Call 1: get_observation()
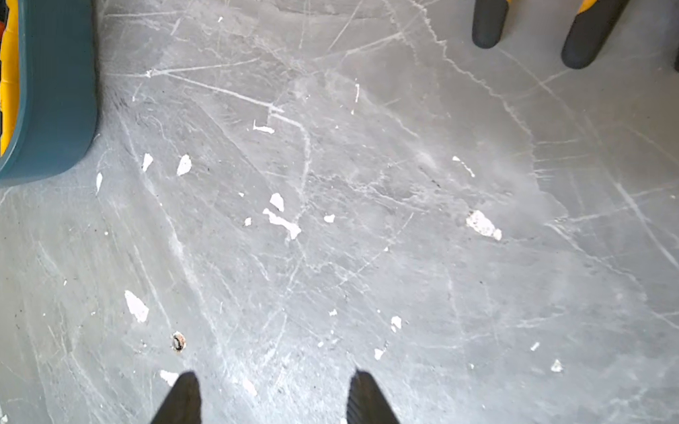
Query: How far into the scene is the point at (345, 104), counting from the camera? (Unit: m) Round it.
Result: I'd say 0.23 metres.
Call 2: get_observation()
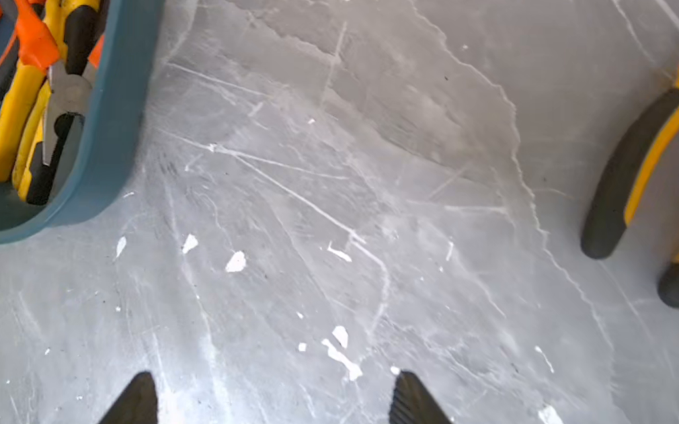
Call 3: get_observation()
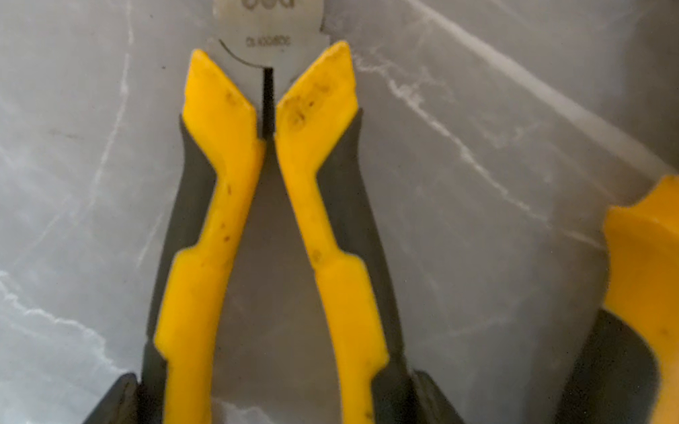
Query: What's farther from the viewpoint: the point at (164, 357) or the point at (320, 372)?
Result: The point at (320, 372) is more distant.
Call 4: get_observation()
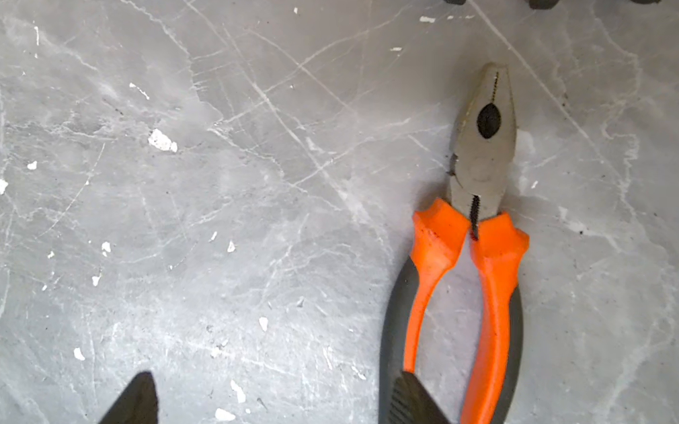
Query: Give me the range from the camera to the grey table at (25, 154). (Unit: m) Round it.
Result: Roughly 0.21 metres.
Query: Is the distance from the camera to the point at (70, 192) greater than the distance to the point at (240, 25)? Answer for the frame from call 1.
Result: Yep.
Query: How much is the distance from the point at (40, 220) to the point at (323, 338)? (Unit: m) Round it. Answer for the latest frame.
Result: ~0.15 metres
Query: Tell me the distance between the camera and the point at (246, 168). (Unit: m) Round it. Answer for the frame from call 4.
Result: About 0.21 metres.
